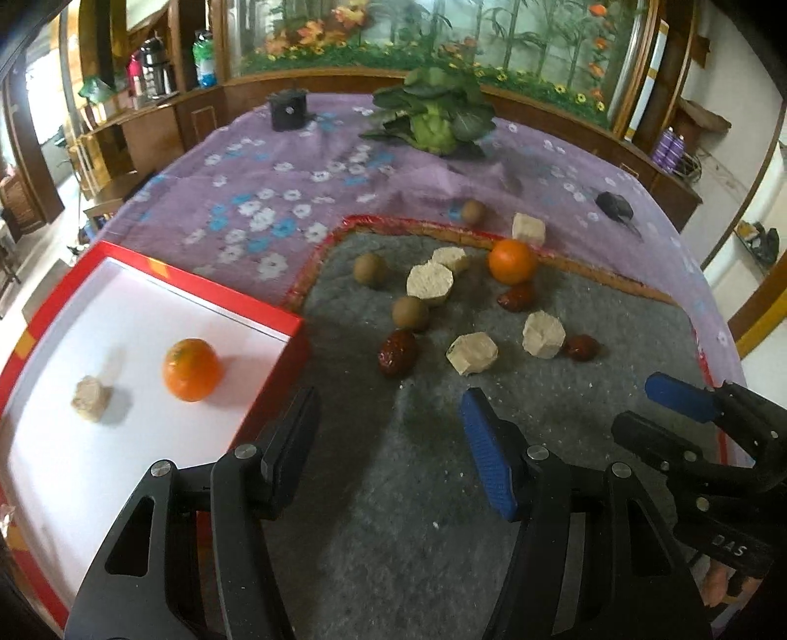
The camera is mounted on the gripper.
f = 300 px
(1) Of the pale chunk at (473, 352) and the leafy green plant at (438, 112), is the pale chunk the one that isn't nearer the camera?
Solution: No.
(2) If a lamp at the camera lit two equally pale objects, which would get more light, the leafy green plant or the pale chunk?
Solution: The pale chunk.
(3) Which of the leafy green plant or the pale chunk would a wiper moving downward from the image's top border reach sooner?
Solution: The leafy green plant.
(4) After applying np.flipud to the image, which would appear higher, the pale chunk or the leafy green plant?
Solution: The pale chunk.
